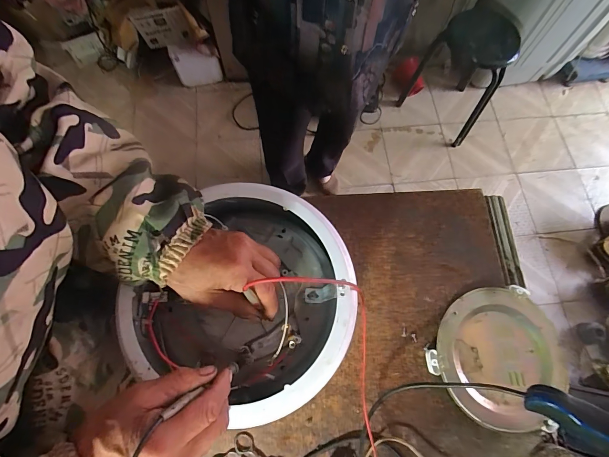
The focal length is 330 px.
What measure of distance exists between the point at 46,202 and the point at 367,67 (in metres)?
0.564

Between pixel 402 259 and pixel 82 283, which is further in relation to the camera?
pixel 402 259

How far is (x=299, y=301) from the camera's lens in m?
0.392

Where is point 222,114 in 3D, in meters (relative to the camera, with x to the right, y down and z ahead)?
(-0.355, -0.493, 1.411)

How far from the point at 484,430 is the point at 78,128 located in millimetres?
639

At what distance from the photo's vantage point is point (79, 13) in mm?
1397

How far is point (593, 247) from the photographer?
4.265 feet

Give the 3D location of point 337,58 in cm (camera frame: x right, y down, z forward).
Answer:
(5.7, -29.4, 56.2)

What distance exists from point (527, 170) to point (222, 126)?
1334 mm

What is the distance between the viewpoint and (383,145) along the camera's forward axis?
1405 mm

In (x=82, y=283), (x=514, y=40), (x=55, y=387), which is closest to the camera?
(x=55, y=387)

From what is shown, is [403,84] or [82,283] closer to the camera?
[82,283]

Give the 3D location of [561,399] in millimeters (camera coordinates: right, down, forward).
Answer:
(267, 177, 338)

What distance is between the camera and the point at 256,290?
313 mm

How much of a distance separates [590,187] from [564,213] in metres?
0.170

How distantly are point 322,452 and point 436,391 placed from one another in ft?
0.629

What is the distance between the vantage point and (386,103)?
1.429 meters

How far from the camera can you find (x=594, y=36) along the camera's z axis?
132.6 cm

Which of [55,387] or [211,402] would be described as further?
[55,387]

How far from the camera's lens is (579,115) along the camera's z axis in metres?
1.473

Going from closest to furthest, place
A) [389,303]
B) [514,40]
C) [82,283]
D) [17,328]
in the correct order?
[17,328] → [82,283] → [389,303] → [514,40]

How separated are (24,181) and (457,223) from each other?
22.58 inches

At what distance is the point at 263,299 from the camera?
1.057 ft
